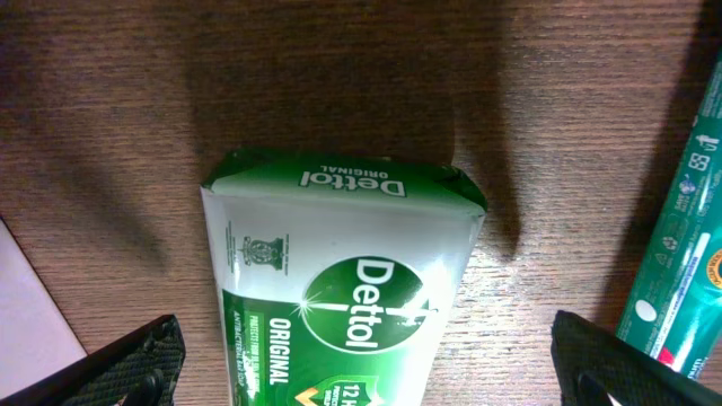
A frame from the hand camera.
claw tip to the white strip at (690, 270) distance (cm) ... 8
claw tip to the green packet at (344, 232) distance (cm) ... 4
